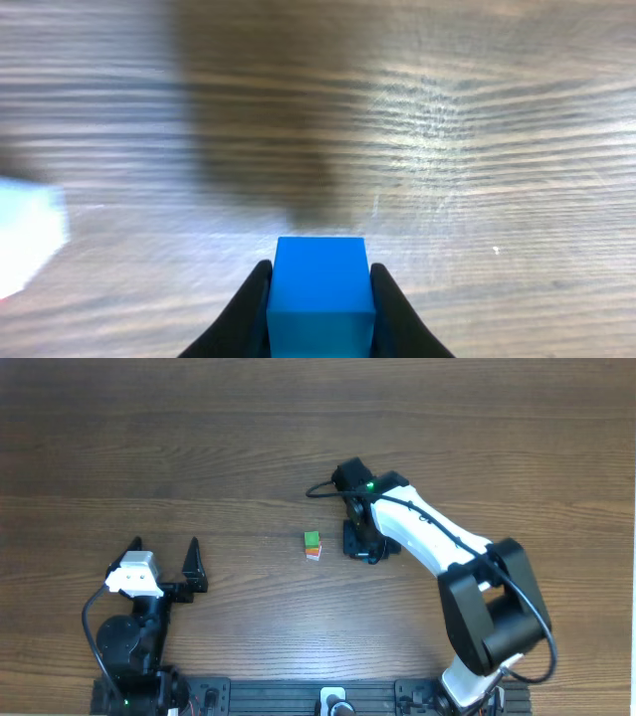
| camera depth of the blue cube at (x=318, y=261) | 0.090 m. |
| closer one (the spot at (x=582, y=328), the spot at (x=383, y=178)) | The spot at (x=383, y=178). |
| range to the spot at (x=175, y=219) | 0.122 m. |
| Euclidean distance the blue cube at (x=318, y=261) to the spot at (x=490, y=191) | 0.074 m. |
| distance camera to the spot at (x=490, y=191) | 0.121 m. |
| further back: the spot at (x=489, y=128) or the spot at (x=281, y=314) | The spot at (x=489, y=128). |
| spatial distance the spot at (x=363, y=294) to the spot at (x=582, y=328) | 0.161 m. |
